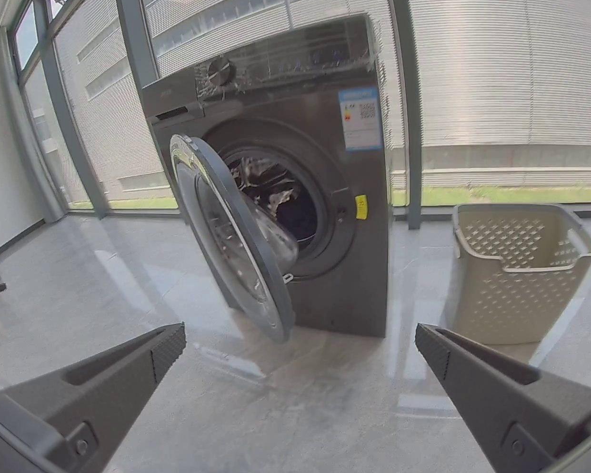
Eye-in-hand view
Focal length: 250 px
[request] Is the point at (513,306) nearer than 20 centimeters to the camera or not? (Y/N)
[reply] N.
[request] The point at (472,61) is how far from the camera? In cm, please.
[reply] Estimated at 73.1 centimeters.
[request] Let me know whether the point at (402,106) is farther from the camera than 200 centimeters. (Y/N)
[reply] N.
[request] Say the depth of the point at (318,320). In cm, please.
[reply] Estimated at 78.1 centimeters.
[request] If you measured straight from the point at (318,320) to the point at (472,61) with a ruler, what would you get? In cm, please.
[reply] The distance is about 119.0 centimeters.
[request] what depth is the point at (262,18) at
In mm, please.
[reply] It's roughly 915 millimeters from the lens.
